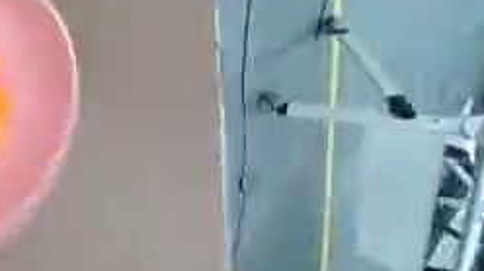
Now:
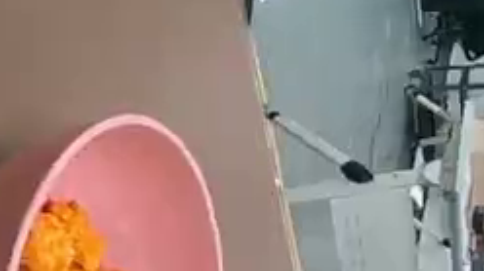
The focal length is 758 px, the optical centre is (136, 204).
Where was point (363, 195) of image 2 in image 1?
[400, 131]
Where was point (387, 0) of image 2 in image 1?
out of view
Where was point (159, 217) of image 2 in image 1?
[39, 57]
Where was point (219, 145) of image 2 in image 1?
[156, 26]
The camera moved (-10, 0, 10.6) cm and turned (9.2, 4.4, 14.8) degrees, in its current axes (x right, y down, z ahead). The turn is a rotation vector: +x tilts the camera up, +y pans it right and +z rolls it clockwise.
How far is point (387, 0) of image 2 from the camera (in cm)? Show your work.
In image 1: out of view, so can't triangulate
Depth ≈ 534.6 cm
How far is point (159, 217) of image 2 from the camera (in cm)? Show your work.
In image 1: (39, 57)
Lens distortion: small
With the camera's turn undone = (39, 57) rotated by (-9.2, -4.4, -14.8) degrees = (-37, 215)
Parallax in x = -37 - 159 = -196 px
Pixels from centre = -37 - 136 = -173 px
Depth = (focal length * move right - pixels from centre * move ahead) / parallax = (758 * (-10) - (-173) * 10.6) / (-196) = (-7580 - (-1833.8)) / (-196) = -5746.2 / (-196) = 29.3 cm
